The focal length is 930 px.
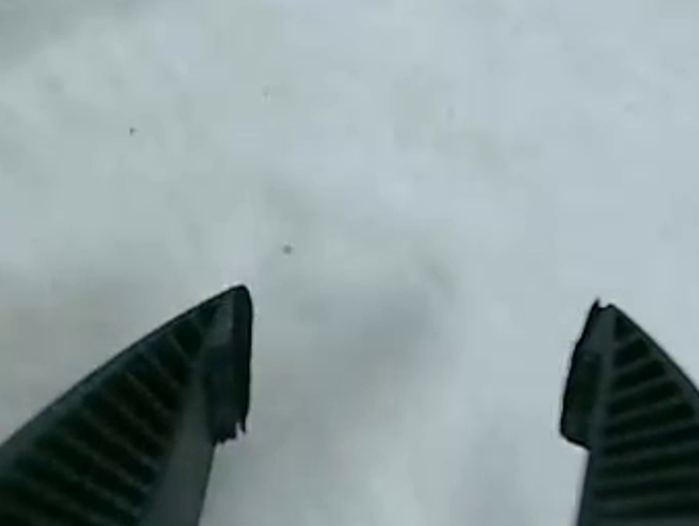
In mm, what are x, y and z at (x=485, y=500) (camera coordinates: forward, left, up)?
(159, -23, -40)

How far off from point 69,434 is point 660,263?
4.15 inches

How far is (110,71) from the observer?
161 mm

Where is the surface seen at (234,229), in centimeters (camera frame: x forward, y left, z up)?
(16.0, 2.0, 0.6)

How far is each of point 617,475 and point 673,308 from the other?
0.229ft

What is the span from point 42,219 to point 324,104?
0.174ft

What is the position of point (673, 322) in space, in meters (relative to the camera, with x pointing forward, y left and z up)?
(0.162, -0.055, -0.010)

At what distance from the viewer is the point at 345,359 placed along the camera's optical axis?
16.0 cm

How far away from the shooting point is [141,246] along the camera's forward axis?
160mm

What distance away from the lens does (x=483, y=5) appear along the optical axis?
0.164m

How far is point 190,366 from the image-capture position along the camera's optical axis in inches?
4.67

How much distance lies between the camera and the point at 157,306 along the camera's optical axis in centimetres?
15.9

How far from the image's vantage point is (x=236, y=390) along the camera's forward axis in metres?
0.125

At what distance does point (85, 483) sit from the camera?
0.097 meters

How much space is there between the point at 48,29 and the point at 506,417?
104mm

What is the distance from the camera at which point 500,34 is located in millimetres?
164

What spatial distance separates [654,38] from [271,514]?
10.6cm
